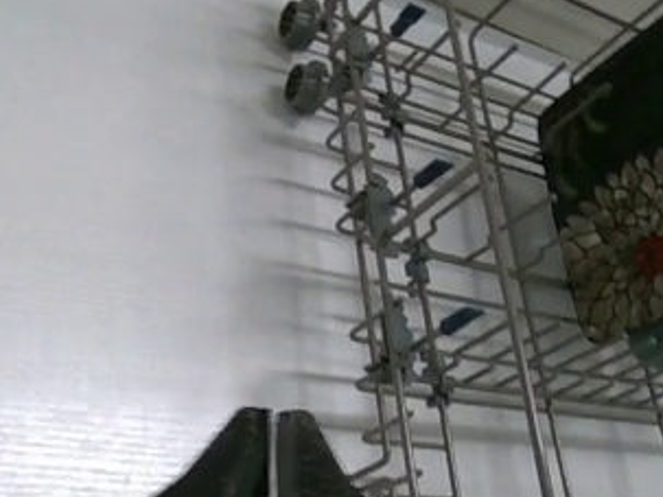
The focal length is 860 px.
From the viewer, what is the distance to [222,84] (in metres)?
0.547

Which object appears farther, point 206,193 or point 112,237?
point 206,193

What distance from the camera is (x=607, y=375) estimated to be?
24.09 inches

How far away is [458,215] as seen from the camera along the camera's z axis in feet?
1.993

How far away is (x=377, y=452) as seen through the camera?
48.3 cm

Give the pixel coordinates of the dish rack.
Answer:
(473, 252)

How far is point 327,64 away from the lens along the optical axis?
0.602 metres

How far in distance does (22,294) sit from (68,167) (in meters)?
0.081

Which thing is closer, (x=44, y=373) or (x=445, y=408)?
(x=44, y=373)

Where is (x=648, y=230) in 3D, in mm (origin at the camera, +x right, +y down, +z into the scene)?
(200, -10, 548)

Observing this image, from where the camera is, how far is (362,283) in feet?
1.658

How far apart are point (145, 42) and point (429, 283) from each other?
0.230 m

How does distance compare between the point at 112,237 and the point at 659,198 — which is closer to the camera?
the point at 112,237

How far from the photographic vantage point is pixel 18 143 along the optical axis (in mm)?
448

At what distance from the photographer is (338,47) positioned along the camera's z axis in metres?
0.538

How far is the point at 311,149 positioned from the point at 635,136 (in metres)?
0.212

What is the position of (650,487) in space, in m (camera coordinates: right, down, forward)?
(0.225, 0.168, 0.594)

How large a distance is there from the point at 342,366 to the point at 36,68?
23.9 cm
